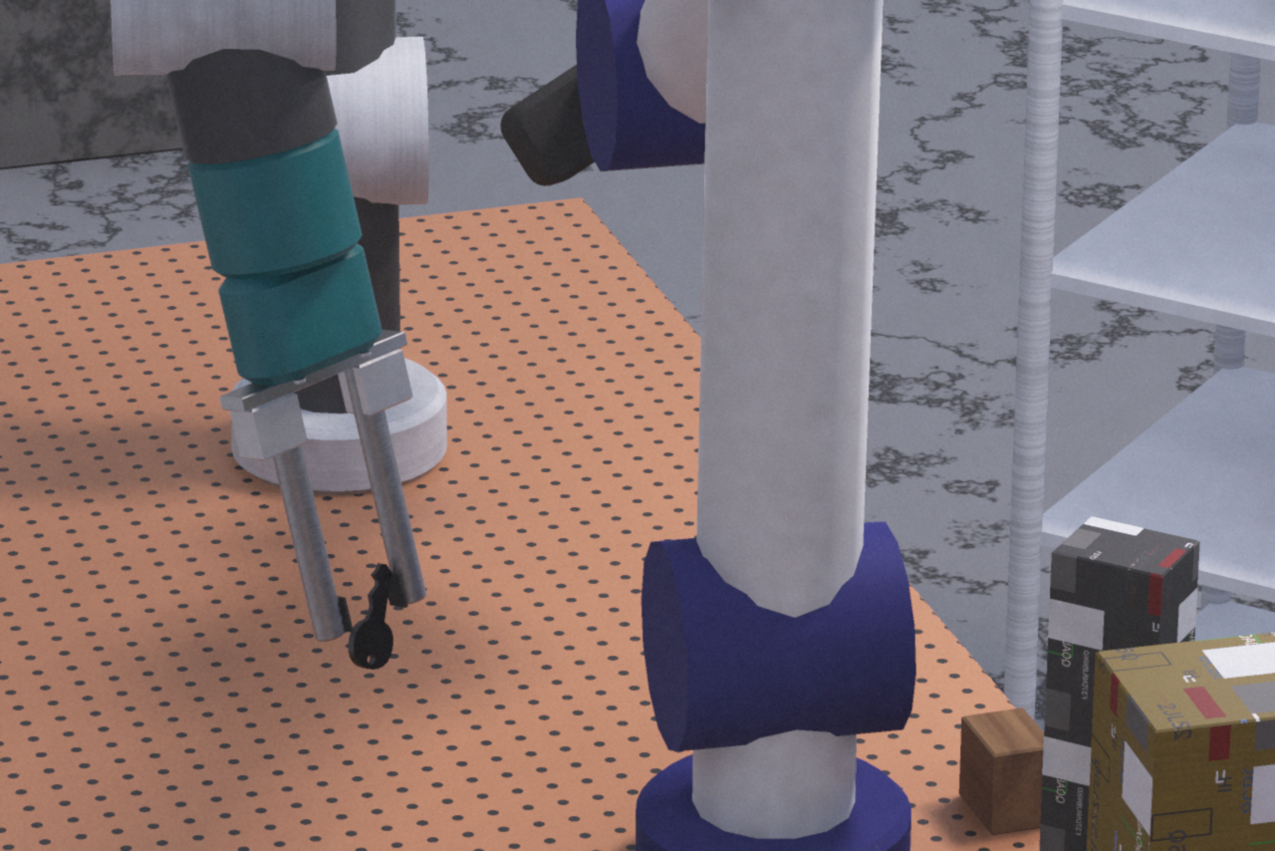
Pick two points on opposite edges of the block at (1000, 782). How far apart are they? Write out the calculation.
Physical size ≈ 5.4 cm
Opposite edges: (999, 833), (1003, 711)
Size in the image = √((1003 − 999)² + (833 − 711)²) = 122 px
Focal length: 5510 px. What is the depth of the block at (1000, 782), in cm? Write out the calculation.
Depth = focal length × physical size ÷ size in the image = 5510 × 5.4 ÷ 122 = 243.9 cm
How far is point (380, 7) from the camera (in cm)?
260.7
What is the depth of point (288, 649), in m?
2.51
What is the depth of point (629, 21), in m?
2.38
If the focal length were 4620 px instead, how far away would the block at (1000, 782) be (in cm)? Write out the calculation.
Depth = focal length × physical size ÷ size in the image = 4620 × 5.4 ÷ 122 = 204.5 cm
